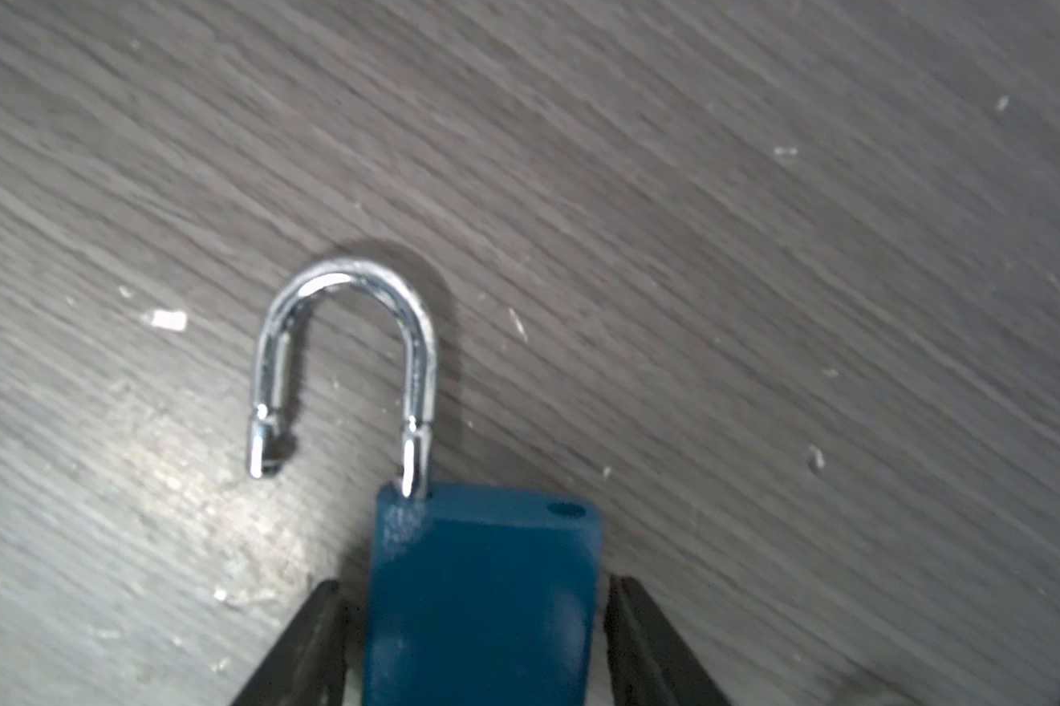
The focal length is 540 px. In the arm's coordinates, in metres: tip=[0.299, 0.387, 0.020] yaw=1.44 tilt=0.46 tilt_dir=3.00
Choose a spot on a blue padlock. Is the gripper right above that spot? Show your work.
Blue padlock: at (486, 558)
Spot straight below the gripper: (475, 606)
Error right in the picture: about 0.002 m
Error up in the picture: about 0.011 m
Picture right, in the arm's axes = (cos(yaw), sin(yaw)) = (cos(1.44), sin(1.44)) = (0.130, 0.991)
Picture up, in the arm's axes = (-sin(yaw), cos(yaw)) = (-0.991, 0.130)
Move = error right * picture right + error up * picture up = 0.002 * (0.130, 0.991) + 0.011 * (-0.991, 0.130) = (-0.011, 0.003) m
New position = tip + move = (0.299, 0.387) + (-0.011, 0.003) = (0.288, 0.390) m
Length of the move = sqrt((-0.011)^2 + 0.003^2) = 0.011 m
Lined up (within 0.02 m)? 0.011 < 0.02, so yes
